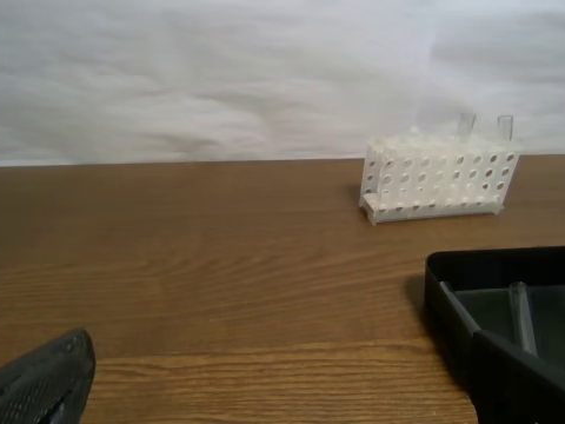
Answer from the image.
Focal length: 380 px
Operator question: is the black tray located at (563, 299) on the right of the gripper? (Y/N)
Y
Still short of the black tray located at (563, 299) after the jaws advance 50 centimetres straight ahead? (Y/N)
N
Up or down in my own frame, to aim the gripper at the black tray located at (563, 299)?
down
